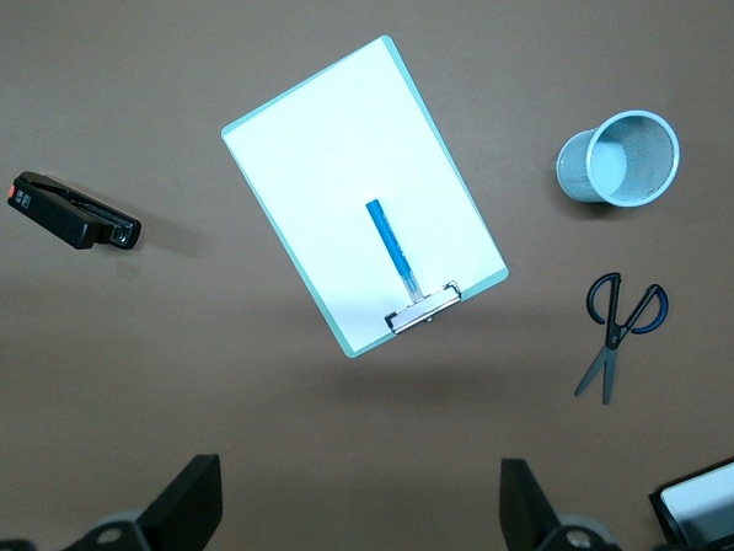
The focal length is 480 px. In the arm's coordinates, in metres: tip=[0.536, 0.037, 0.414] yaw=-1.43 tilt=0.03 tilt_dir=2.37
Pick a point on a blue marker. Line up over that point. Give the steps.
Blue marker: pixel (375, 209)
Where the gripper would land: (391, 301)
Error right in the image ≈ -0.017 m
Error up in the image ≈ 0.108 m
Image right, in the arm's axes = (cos(yaw), sin(yaw)) = (cos(-1.43), sin(-1.43)) = (0.140, -0.990)
Image up, in the arm's axes = (-sin(yaw), cos(yaw)) = (0.990, 0.140)
Move = error right · image right + error up · image up = -0.017 · (0.140, -0.990) + 0.108 · (0.990, 0.140) = (0.105, 0.032) m
New position = tip + move = (0.536, 0.037) + (0.105, 0.032) = (0.641, 0.069) m
Length of the move = √(0.105² + 0.032²) = 0.110 m
Lined up to begin with (within 0.02 m)? 0.110 ≥ 0.02, so no
